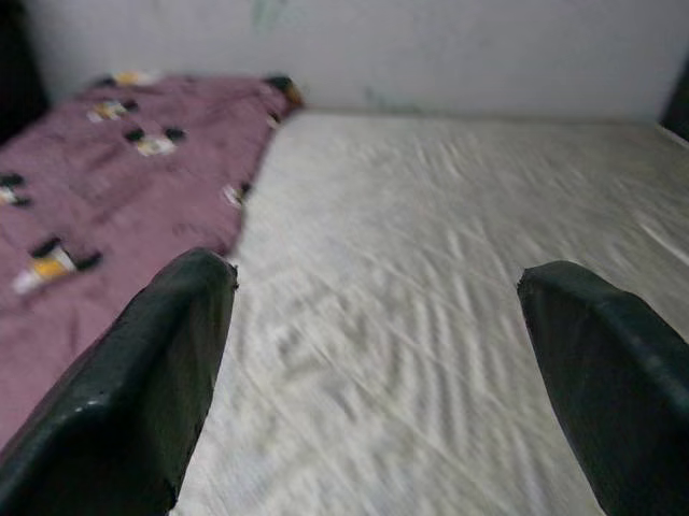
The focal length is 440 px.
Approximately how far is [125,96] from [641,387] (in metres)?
1.30

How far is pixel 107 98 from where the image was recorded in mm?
1124

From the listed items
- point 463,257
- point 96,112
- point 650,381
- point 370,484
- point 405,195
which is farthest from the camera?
point 96,112

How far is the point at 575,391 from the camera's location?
0.08 meters

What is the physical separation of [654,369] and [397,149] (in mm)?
1024

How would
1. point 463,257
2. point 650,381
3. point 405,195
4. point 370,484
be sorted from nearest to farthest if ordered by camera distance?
point 650,381 < point 370,484 < point 463,257 < point 405,195

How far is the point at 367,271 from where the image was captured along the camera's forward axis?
68.2cm

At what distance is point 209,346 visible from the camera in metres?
0.09

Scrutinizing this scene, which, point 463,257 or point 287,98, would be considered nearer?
point 463,257

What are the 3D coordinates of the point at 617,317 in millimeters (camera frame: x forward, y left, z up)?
(71, -44, -10)

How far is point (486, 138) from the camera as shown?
111.2 cm

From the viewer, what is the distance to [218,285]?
88 millimetres

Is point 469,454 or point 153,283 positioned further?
point 469,454

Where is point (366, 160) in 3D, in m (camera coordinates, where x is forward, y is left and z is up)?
(0.994, -0.047, 0.212)

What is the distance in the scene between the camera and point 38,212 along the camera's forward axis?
0.77 metres

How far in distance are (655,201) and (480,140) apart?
0.40m

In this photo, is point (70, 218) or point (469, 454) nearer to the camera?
point (469, 454)

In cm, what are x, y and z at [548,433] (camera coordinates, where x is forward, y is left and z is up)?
(46.7, -21.6, -19.2)

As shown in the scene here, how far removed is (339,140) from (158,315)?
3.456 ft

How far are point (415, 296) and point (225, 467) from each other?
0.34m

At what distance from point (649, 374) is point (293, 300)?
57.8cm

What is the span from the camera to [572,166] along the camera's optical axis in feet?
3.26

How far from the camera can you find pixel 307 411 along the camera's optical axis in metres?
0.49
